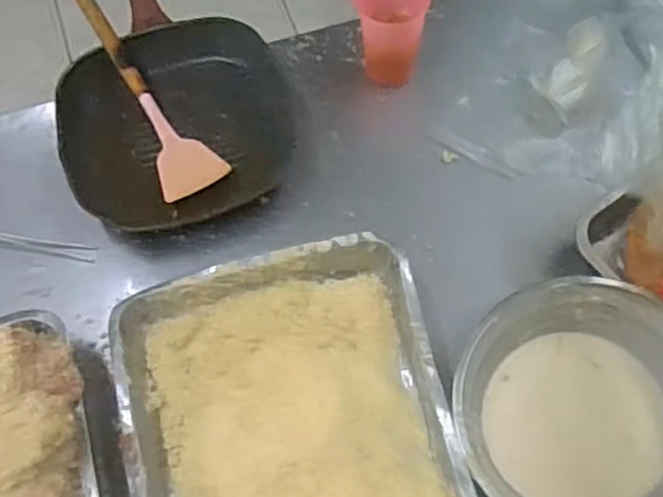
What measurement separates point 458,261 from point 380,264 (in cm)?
8.9

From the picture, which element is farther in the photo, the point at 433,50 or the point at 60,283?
the point at 433,50

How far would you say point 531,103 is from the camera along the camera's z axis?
784 mm

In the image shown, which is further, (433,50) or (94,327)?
(433,50)

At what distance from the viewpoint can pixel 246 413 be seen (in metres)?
0.622

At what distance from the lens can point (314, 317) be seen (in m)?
0.668

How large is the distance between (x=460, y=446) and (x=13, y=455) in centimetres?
36.3

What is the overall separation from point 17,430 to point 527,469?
0.439 m

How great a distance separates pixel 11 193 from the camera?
770mm

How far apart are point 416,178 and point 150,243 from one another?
0.291 m

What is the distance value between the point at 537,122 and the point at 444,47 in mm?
153

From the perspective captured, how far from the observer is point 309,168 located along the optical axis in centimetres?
76.0

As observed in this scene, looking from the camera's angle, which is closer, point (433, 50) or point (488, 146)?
point (488, 146)

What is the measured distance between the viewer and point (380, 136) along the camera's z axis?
2.557 ft

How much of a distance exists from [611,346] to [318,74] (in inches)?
17.52

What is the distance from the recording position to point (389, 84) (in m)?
0.812

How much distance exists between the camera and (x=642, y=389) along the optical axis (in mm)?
617

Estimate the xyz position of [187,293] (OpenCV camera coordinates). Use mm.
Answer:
(-132, 45, 654)

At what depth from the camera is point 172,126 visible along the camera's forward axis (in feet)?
2.609

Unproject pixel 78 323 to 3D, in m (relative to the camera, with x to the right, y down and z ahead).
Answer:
(-0.254, 0.080, 0.713)

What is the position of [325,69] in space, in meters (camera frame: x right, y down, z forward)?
(-0.004, -0.202, 0.825)
